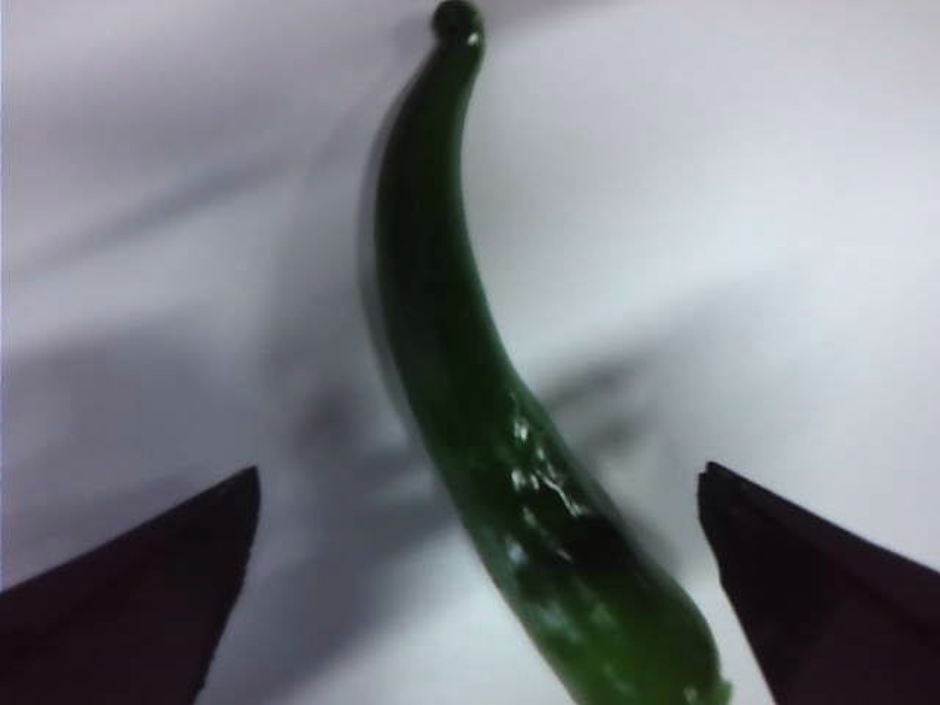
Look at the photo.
In this camera frame, the fingers aim at the cucumber at pixel 478,398 once they move up.
